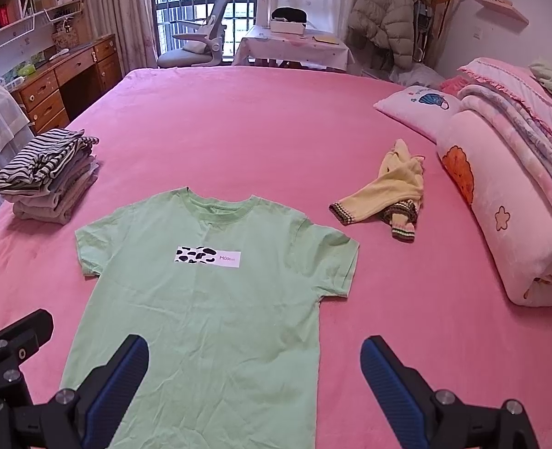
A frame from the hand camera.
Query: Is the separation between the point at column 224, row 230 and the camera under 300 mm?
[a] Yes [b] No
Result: b
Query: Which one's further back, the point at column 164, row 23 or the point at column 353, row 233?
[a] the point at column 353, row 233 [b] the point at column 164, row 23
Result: b
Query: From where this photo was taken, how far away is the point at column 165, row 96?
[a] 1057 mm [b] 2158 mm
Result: a
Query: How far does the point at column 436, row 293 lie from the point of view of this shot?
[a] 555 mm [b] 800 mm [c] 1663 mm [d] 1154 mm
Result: a
